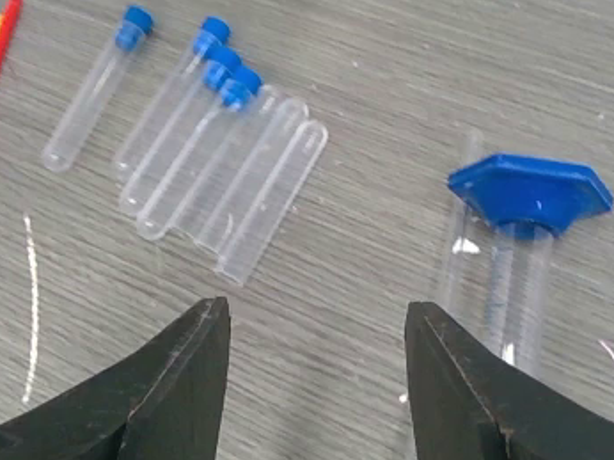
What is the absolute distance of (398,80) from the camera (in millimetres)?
303

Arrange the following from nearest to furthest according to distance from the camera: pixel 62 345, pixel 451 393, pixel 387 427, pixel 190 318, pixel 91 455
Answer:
pixel 91 455 → pixel 451 393 → pixel 190 318 → pixel 387 427 → pixel 62 345

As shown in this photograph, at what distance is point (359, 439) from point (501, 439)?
0.598 ft

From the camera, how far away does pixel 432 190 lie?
28.2 centimetres

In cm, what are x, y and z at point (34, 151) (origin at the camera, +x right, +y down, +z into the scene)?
(-12.0, -3.5, 31.1)

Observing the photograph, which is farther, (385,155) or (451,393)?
(385,155)

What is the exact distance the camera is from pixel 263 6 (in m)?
0.327

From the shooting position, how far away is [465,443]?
0.084 meters

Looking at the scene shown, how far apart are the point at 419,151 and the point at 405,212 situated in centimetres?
2.8

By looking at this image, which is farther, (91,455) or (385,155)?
(385,155)

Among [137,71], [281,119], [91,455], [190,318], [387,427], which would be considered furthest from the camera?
[137,71]

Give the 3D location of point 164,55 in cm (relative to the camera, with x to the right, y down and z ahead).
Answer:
(-6.6, -8.0, 32.3)

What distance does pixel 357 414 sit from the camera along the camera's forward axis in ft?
0.826

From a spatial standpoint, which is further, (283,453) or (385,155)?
(385,155)

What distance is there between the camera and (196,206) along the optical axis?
286 mm

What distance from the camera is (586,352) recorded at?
25.0cm

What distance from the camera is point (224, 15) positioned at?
1.075ft

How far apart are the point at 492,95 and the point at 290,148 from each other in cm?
8.9

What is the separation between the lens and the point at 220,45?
312 mm

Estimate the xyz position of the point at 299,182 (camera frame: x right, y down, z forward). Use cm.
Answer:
(-0.3, -2.0, 28.8)

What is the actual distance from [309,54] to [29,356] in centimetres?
17.4

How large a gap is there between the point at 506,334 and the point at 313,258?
8.2 cm

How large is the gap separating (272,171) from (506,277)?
106 mm
